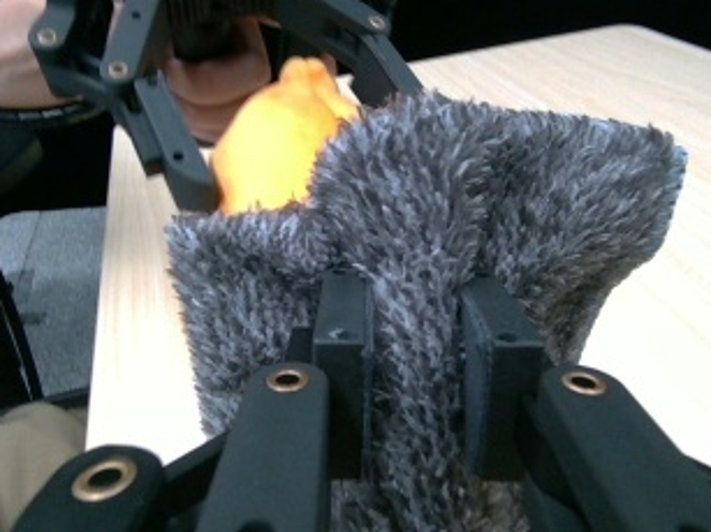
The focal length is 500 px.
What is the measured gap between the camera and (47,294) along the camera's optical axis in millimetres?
1320

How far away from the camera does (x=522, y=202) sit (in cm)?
9.4

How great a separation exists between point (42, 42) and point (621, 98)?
0.459 meters

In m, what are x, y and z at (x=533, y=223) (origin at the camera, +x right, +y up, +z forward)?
(0.034, 0.008, 0.095)

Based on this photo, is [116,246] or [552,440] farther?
[116,246]

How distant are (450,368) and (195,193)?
0.085 m

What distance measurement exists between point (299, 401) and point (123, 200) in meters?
0.357

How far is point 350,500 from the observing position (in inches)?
3.61

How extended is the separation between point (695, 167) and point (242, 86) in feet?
1.071

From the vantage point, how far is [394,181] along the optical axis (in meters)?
0.086

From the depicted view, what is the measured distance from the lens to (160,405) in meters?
0.234

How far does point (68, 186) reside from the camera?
124.7 cm

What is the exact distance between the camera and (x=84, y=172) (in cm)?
122.5

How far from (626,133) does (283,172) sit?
0.285 feet

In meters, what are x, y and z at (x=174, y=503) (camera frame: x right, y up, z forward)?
(-0.024, -0.032, 0.067)

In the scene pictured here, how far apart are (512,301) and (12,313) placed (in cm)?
50.0

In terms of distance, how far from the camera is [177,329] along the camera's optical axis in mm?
271

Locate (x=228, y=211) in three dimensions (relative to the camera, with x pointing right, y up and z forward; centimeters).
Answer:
(-3.6, 1.5, 14.3)

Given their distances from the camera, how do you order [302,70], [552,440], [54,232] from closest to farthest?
[552,440], [302,70], [54,232]

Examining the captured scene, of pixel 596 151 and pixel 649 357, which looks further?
pixel 649 357

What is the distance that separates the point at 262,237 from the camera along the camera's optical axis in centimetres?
9.0

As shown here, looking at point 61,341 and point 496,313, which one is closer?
point 496,313

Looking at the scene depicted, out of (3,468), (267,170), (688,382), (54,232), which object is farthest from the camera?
(54,232)
